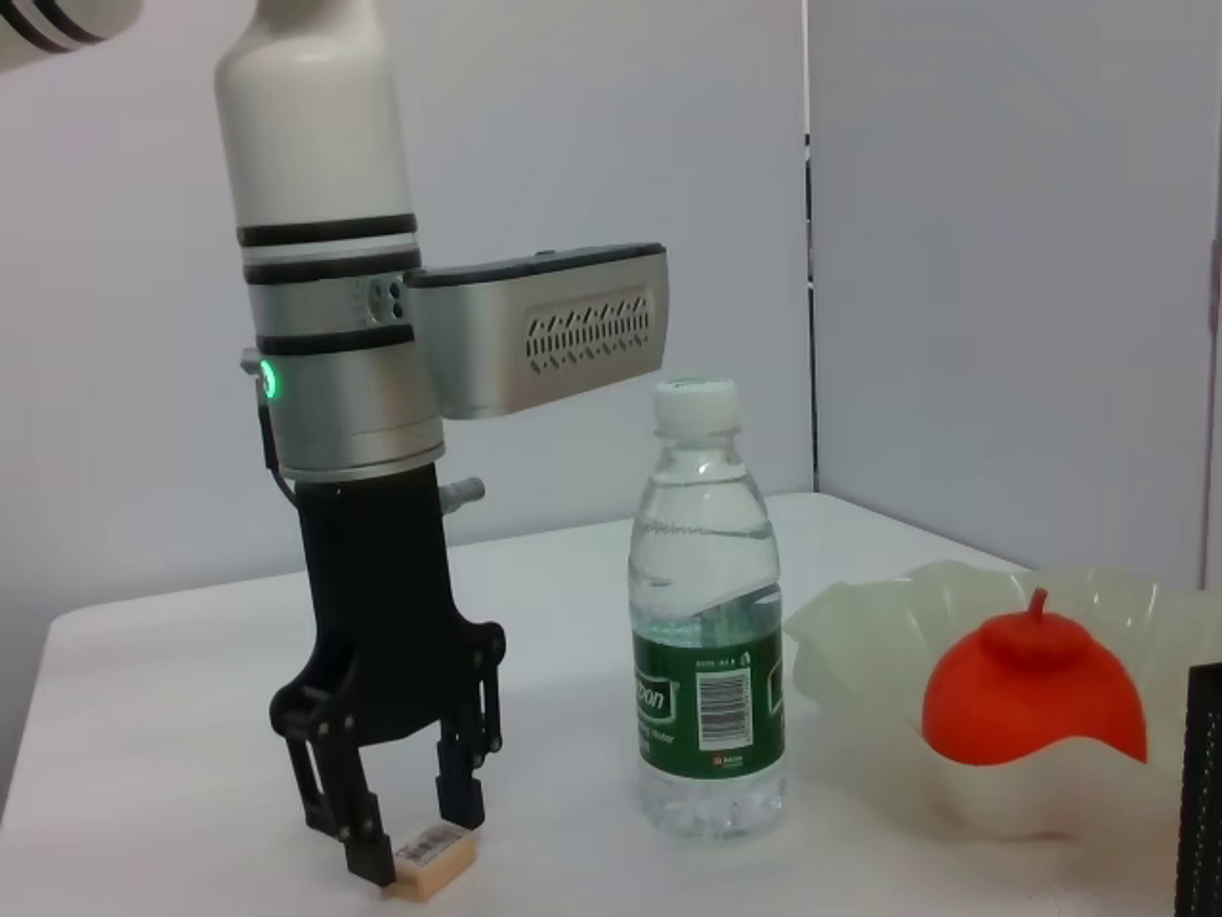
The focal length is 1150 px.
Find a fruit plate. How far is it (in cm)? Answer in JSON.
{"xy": [871, 640], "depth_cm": 55.0}
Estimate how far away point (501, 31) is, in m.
0.840
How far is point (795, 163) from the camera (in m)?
0.941
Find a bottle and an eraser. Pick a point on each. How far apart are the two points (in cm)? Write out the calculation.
Bottle: pixel (701, 558), depth ≈ 43.0 cm
Eraser: pixel (430, 860), depth ≈ 43.3 cm
Offset across the image ≈ 15.1 cm
Depth offset = 43.3 - 43.0 = 0.3 cm
Total distance = √(offset across the image² + depth offset²) = √(15.1² + 0.3²) = 15.1 cm
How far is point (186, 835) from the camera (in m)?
0.487
